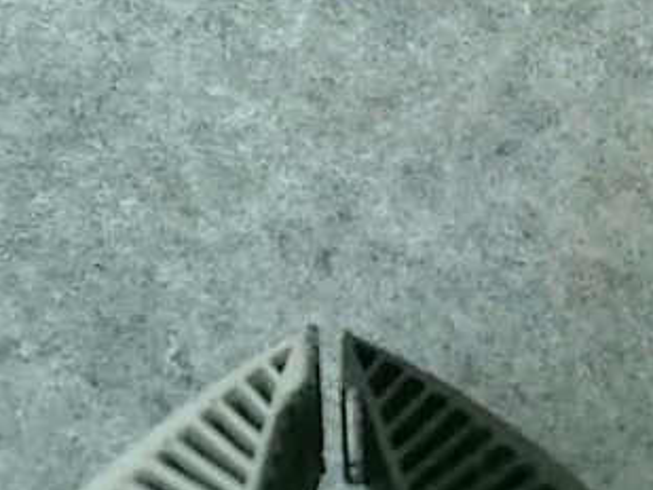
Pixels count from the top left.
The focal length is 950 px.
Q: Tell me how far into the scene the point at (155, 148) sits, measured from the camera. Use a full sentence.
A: In camera coordinates, the point at (155, 148) has a depth of 18.2 centimeters.
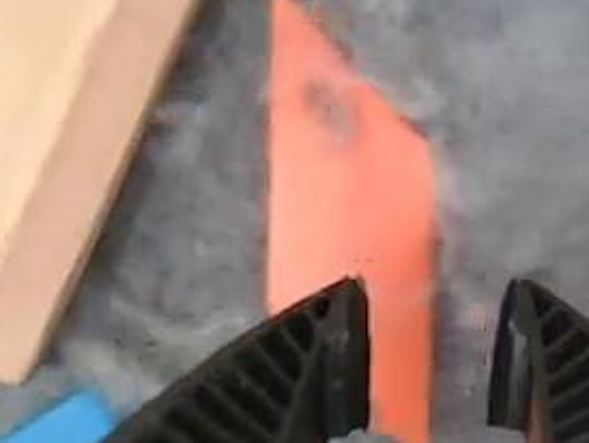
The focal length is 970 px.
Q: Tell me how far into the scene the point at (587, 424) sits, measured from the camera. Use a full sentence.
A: In camera coordinates, the point at (587, 424) has a depth of 10.1 centimeters.
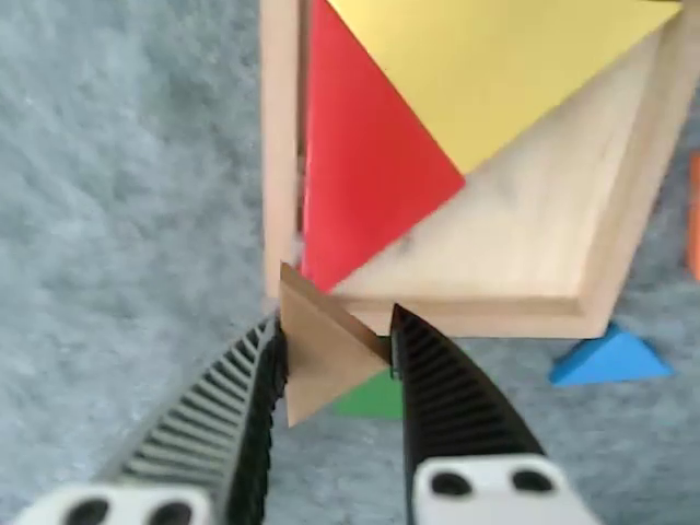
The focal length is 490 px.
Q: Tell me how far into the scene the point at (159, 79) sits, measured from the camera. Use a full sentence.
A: In camera coordinates, the point at (159, 79) has a depth of 15.9 centimeters.
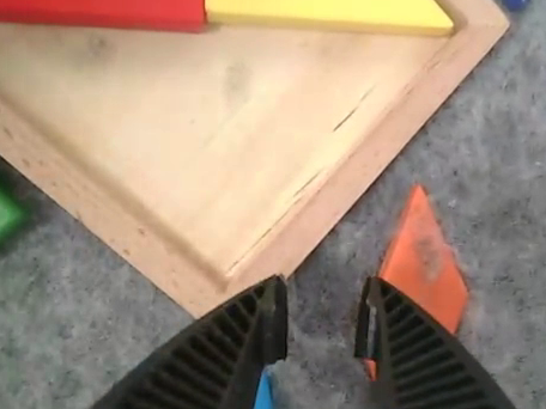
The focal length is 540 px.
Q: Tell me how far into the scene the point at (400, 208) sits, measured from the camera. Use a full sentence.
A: In camera coordinates, the point at (400, 208) has a depth of 15.7 centimeters.
